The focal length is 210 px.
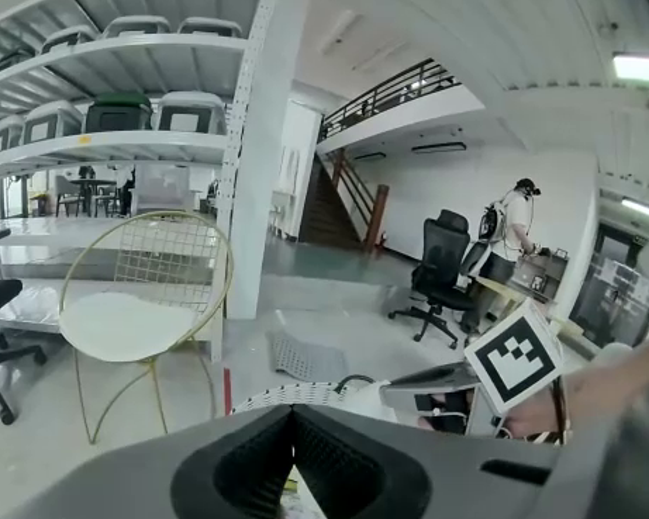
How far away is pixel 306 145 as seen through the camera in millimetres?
3246

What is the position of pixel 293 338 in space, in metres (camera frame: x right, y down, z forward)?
(-0.189, 0.499, 1.273)

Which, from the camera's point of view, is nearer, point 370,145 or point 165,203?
point 165,203

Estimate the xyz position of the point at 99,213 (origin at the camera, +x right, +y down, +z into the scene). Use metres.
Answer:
(-4.162, -1.116, 2.734)

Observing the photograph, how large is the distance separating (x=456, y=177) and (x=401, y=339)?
141.17 inches

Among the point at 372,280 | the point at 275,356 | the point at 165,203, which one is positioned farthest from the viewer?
the point at 372,280

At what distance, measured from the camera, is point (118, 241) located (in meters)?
0.59

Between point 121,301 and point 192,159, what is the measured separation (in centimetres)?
97.7

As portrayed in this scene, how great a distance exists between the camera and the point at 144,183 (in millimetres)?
1305

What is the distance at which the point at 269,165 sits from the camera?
1.20 m

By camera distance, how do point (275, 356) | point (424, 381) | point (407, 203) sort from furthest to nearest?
1. point (407, 203)
2. point (275, 356)
3. point (424, 381)

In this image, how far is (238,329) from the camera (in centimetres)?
122.4

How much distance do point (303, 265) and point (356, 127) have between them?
4.19 metres

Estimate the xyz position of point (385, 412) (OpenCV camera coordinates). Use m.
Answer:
(0.082, 0.183, 0.219)

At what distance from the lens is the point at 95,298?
0.41m

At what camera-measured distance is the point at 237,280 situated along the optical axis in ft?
4.21

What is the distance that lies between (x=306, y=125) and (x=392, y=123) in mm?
1564

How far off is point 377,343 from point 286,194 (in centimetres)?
273.8

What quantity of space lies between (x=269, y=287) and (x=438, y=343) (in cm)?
153.4

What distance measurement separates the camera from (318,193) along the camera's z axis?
16.301 ft

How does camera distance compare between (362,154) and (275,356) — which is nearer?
(275,356)

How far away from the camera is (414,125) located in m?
3.30

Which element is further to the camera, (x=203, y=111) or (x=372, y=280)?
(x=372, y=280)
